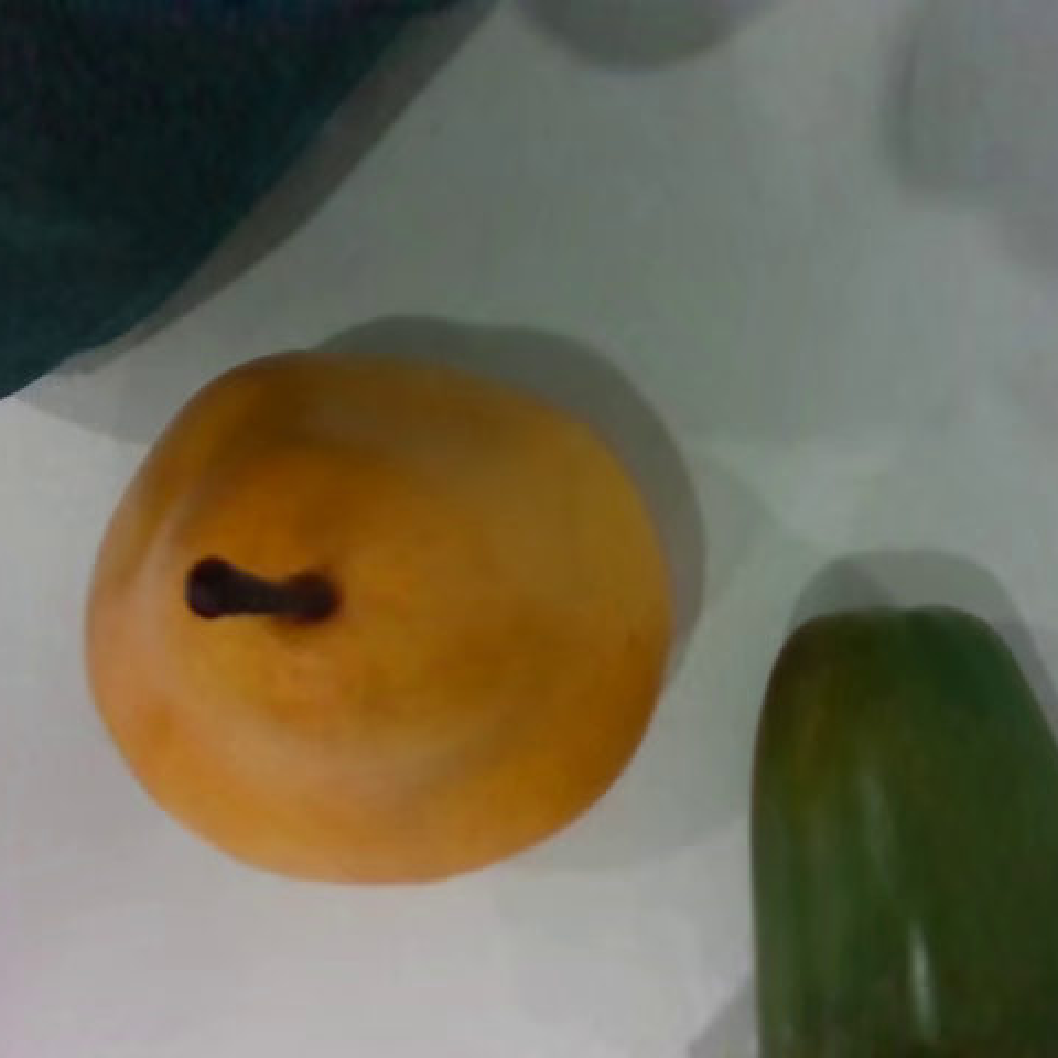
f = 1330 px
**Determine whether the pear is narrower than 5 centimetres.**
no

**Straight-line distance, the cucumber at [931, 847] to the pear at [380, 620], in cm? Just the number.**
7.3

